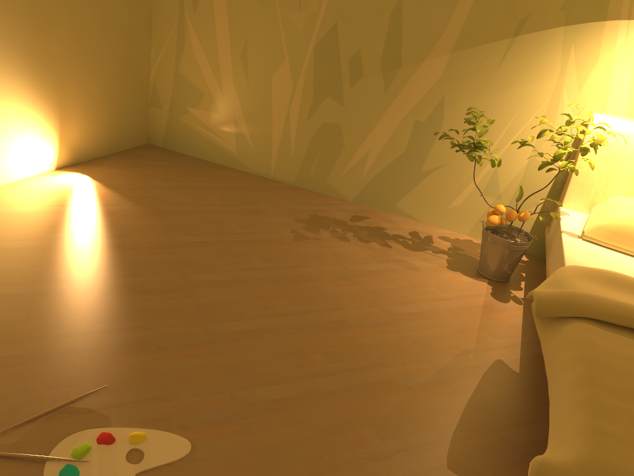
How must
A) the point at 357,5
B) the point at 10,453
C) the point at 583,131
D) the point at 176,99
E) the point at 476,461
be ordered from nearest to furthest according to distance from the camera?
the point at 10,453 < the point at 476,461 < the point at 583,131 < the point at 357,5 < the point at 176,99

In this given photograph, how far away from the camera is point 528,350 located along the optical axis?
7.64 feet

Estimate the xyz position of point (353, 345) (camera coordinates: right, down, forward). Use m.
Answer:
(0.14, 0.42, 2.15)

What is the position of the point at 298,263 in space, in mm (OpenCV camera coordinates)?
(-90, 127, 2709)

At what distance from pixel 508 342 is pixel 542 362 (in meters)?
0.16

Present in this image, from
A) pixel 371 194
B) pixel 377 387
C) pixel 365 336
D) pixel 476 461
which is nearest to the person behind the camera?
pixel 476 461

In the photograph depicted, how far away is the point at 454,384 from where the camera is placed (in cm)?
203

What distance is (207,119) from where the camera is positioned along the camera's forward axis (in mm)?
3831

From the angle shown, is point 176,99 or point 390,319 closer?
point 390,319

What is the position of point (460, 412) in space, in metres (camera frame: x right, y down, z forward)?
(0.50, 0.60, 1.89)

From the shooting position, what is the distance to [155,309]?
2149 millimetres

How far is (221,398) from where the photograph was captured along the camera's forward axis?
1.76 meters

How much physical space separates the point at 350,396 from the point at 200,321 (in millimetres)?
657

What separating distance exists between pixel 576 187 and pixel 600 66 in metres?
0.64

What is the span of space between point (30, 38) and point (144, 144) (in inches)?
49.0

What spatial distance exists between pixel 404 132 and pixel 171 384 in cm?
219

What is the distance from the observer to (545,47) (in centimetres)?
295

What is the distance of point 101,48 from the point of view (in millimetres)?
3370

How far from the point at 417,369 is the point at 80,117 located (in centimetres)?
256

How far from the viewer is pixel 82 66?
3.26 metres

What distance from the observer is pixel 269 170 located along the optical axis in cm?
379

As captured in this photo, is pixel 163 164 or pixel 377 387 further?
pixel 163 164

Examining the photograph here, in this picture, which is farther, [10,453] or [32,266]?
[32,266]
